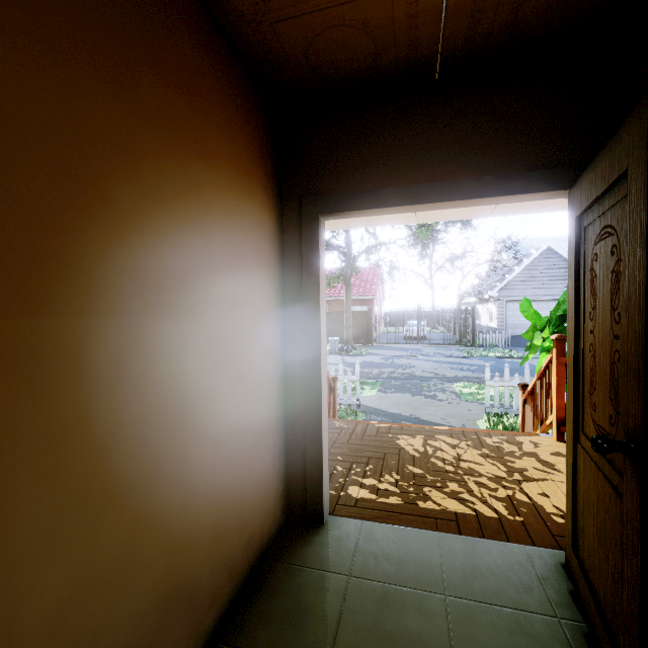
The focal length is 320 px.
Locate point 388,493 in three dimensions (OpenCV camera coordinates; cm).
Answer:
(52, 136, 260)

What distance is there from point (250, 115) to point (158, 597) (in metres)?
2.21

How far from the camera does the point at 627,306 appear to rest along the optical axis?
3.59 ft

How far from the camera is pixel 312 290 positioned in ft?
7.19

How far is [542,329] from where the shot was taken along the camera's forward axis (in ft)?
15.0

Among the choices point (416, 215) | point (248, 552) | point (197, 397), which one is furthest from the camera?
point (416, 215)

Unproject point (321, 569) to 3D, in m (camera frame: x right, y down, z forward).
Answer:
(-0.01, 1.40, 1.84)

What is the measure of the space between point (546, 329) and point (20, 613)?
5.17m

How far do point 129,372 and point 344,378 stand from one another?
22.7 feet

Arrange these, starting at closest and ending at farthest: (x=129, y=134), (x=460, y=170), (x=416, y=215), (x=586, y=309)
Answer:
(x=129, y=134)
(x=586, y=309)
(x=460, y=170)
(x=416, y=215)

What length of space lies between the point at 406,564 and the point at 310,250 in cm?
199

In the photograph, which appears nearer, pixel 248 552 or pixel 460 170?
pixel 248 552

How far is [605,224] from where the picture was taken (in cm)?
137

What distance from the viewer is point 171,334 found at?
119cm

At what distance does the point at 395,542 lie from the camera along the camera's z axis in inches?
80.7

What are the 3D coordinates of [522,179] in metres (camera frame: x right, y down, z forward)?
(1.13, -0.82, 1.84)

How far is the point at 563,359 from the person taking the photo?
139 inches

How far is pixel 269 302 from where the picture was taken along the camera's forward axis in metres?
2.01

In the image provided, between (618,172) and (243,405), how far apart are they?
1.85 meters

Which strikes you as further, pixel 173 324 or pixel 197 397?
pixel 197 397

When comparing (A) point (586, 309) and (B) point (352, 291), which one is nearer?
(A) point (586, 309)

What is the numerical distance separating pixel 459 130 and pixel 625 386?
161cm

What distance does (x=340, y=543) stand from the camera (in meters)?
2.05
